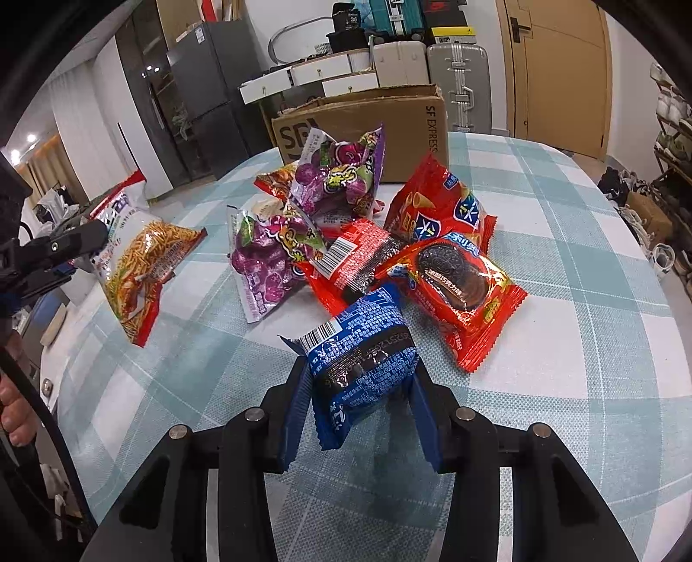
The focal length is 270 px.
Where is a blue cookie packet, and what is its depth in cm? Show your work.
Pixel: (361, 354)
Edges: (313, 383), (414, 346)
Apparent size = √((414 - 313)² + (383 - 346)²) = 108 px
True size ≈ 4.7 cm
Depth = focal length × true size / apparent size = 270 × 4.7 / 108 = 11.8 cm
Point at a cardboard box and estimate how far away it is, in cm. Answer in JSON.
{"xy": [411, 114], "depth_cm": 24.3}
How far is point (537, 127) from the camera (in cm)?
150.1
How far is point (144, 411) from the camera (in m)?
0.16
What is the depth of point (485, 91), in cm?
113.3
